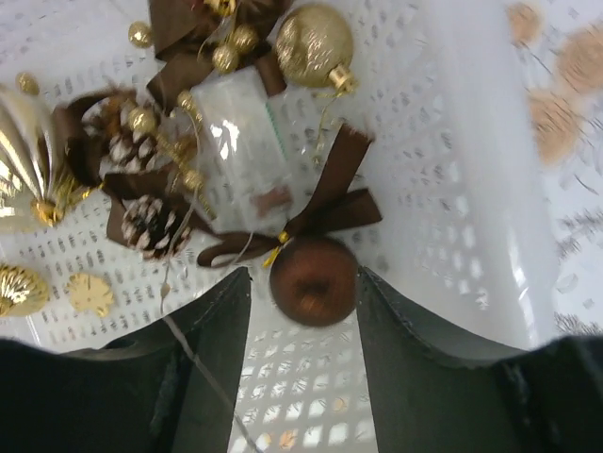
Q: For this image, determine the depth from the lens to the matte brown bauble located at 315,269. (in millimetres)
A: 173
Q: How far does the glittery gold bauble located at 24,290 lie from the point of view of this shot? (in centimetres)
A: 26.1
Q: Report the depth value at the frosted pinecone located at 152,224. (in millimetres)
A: 194
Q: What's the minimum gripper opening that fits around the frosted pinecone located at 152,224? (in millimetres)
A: 35
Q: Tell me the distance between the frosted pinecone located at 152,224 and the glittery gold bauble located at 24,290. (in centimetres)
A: 14.5
